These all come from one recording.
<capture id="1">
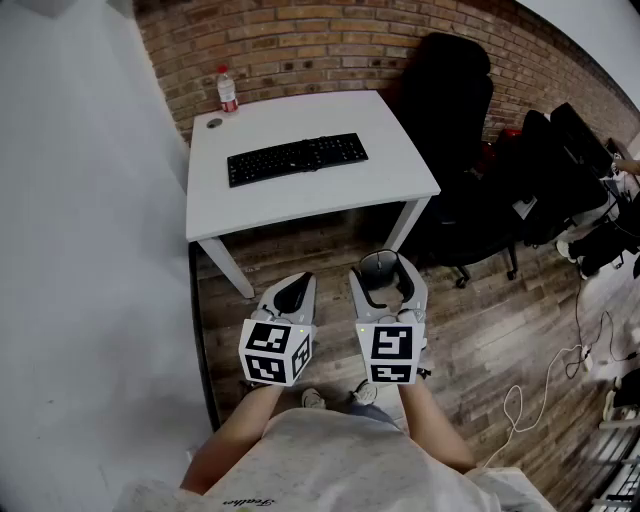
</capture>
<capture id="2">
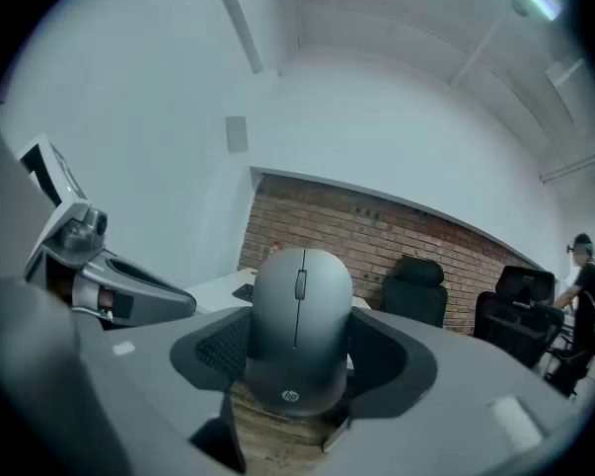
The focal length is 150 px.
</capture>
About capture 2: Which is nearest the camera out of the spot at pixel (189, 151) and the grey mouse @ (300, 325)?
The grey mouse @ (300, 325) is in front.

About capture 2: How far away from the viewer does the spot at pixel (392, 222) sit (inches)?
Close to 35.3 in.

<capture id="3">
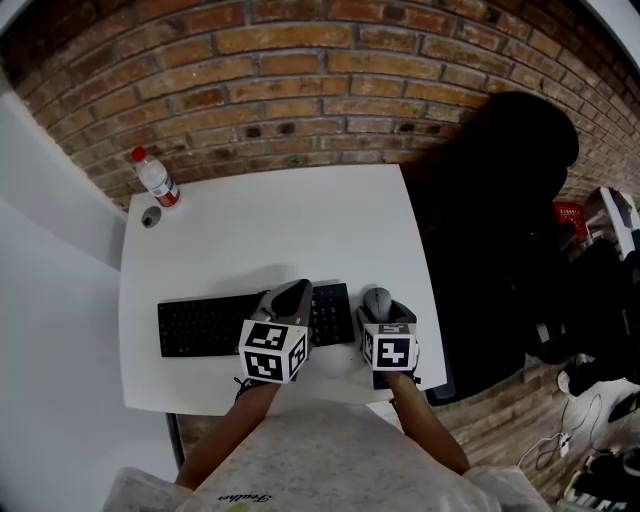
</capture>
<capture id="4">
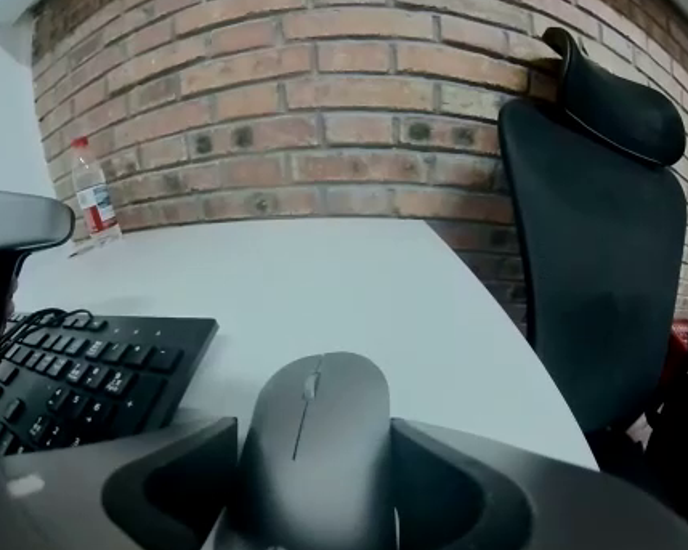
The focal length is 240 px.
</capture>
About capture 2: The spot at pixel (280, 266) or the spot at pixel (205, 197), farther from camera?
That's the spot at pixel (205, 197).

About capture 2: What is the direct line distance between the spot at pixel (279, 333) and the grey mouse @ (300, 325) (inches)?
Straight line: 0.5 in.

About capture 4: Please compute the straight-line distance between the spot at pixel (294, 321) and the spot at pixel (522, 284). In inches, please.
approx 20.7 in

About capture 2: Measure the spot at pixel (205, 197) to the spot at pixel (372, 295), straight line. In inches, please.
It comes to 47.4 in.

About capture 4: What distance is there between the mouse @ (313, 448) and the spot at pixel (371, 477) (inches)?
That's roughly 0.9 in.

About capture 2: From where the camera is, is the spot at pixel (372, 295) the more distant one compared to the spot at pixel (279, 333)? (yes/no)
Yes.

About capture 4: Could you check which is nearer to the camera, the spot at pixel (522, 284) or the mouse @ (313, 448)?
Looks like the mouse @ (313, 448).

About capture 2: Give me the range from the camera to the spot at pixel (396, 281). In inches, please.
It's 29.8 in away.

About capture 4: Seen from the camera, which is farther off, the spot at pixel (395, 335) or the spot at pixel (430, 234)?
I'd go with the spot at pixel (430, 234).

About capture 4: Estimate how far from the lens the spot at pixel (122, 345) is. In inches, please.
Estimated at 4.0 in.

